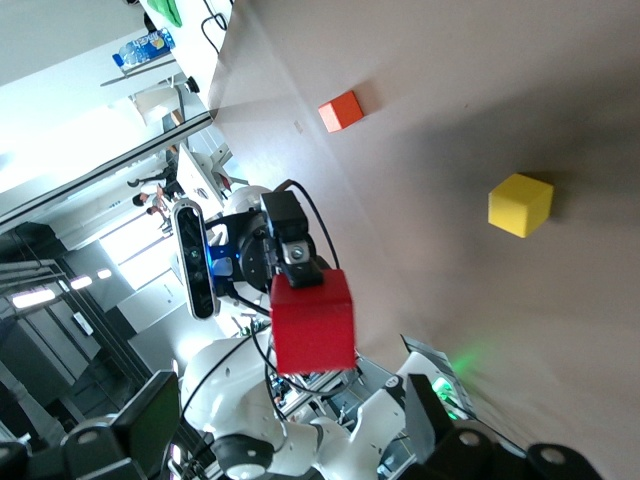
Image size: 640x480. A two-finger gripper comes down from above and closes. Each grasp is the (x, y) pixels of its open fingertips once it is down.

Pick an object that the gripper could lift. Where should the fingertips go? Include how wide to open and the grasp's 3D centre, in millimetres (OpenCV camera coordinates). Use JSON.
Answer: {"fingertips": [[496, 181], [549, 226]], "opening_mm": 78, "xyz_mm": [232, -45, 449]}

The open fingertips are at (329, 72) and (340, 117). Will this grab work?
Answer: No

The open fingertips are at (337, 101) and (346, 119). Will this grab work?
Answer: No

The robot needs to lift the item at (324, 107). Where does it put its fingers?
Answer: [[334, 86], [352, 132]]

